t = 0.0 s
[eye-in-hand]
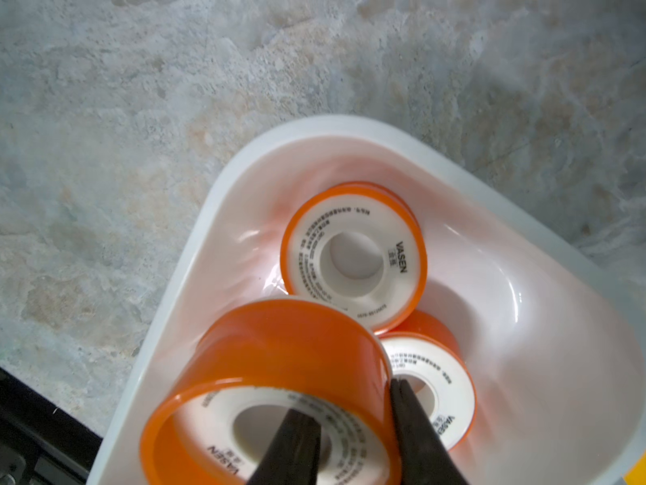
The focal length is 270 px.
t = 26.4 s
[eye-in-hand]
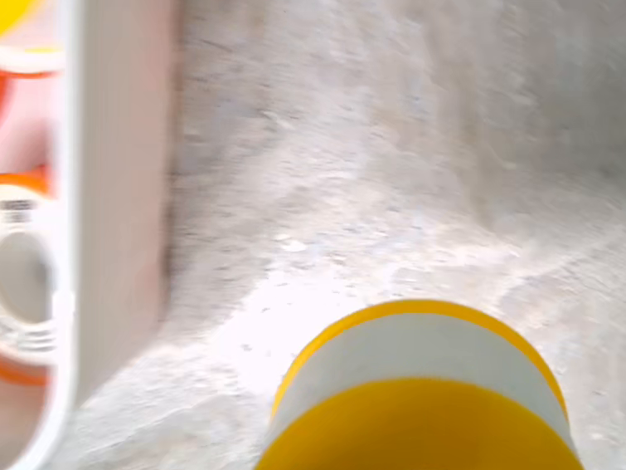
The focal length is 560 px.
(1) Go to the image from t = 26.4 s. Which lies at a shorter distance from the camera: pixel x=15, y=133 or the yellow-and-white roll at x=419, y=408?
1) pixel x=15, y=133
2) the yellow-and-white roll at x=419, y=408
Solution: 2)
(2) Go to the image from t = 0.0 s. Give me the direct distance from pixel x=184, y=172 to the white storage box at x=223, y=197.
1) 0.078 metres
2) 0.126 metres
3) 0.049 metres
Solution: 1)
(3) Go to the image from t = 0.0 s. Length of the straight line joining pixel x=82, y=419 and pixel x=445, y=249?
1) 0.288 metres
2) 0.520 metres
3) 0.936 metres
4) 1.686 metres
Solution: 1)
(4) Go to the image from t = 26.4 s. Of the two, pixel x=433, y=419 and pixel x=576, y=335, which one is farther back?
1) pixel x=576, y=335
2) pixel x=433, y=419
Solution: 1)
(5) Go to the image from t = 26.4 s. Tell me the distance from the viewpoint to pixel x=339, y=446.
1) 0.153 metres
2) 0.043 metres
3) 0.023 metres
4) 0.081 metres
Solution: 4)
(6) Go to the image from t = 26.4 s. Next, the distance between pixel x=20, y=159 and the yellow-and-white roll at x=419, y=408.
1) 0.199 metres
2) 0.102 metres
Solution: 1)
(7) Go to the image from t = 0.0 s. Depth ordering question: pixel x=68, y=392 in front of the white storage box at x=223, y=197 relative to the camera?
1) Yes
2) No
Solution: 2)
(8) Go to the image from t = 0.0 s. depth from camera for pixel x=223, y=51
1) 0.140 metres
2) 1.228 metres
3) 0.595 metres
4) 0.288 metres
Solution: 1)
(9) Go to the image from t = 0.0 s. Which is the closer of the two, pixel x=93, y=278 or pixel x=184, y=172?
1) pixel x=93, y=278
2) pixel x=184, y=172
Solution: 2)
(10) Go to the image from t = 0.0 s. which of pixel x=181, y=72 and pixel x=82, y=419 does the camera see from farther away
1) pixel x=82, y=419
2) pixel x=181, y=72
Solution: 1)
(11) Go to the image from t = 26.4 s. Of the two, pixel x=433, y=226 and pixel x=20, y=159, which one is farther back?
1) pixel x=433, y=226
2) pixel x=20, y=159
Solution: 2)
